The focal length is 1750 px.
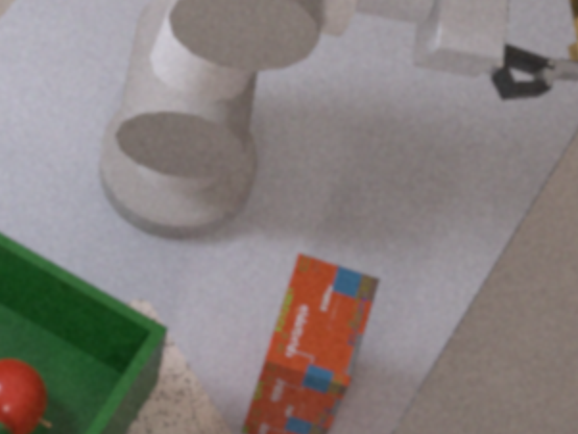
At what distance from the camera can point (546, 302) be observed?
88.94 inches

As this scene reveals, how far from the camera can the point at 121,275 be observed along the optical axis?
151.9 cm

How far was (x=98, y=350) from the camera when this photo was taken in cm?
145.8

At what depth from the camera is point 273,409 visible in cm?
140.4

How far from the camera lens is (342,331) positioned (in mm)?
1344

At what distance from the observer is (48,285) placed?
4.594 ft

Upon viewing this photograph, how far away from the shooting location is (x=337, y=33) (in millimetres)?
1255
